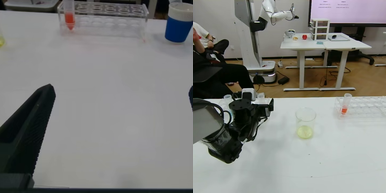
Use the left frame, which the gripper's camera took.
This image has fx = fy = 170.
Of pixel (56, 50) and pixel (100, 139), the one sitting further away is pixel (56, 50).
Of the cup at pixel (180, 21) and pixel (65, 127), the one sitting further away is the cup at pixel (180, 21).
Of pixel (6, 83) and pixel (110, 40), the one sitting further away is pixel (110, 40).
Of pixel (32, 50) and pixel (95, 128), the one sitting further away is pixel (32, 50).
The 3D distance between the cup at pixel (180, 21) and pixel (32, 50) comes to 37.9 centimeters.
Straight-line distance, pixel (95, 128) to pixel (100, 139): 2.2 centimeters.
